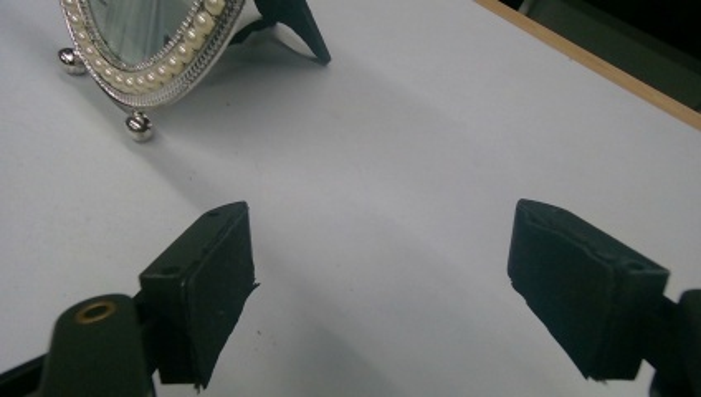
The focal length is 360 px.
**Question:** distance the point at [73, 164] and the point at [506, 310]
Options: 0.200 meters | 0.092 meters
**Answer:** 0.200 meters

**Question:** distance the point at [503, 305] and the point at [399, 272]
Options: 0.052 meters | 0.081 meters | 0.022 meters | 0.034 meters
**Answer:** 0.052 meters

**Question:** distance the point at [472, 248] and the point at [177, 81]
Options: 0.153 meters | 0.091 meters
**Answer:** 0.153 meters

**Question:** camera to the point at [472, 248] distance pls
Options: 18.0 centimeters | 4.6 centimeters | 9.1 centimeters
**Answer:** 18.0 centimeters

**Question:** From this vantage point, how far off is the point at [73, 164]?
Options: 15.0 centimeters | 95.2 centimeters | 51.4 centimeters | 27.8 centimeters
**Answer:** 15.0 centimeters

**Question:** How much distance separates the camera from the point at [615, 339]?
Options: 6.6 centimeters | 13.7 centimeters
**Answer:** 6.6 centimeters

